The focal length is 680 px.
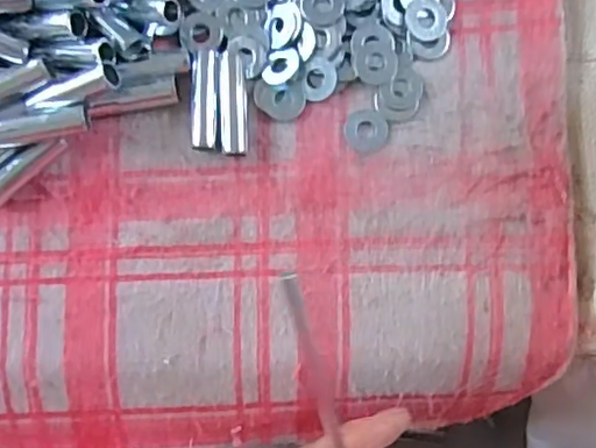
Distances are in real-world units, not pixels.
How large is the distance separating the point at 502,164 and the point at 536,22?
0.064m

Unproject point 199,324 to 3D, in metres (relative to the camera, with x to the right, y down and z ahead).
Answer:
(-0.042, 0.043, 0.285)

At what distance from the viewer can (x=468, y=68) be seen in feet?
0.998

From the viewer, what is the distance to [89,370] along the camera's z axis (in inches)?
11.13

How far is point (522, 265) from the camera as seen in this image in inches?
11.33

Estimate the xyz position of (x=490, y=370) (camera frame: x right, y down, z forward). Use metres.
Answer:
(0.083, 0.064, 0.289)

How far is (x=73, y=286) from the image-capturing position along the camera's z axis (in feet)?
0.945

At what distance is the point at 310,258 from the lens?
0.951 feet

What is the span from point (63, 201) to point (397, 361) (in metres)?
0.160

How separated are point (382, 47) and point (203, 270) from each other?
4.89 inches

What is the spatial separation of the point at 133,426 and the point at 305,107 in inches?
6.25

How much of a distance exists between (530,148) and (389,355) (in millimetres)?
109

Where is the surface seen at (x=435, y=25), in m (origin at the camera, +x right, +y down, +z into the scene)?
(0.060, -0.086, 0.303)

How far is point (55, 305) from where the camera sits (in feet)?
0.939

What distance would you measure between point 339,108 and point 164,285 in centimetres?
10.8

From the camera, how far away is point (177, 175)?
0.298 metres

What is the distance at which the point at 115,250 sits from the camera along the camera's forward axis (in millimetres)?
292

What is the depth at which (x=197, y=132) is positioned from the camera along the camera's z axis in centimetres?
29.1
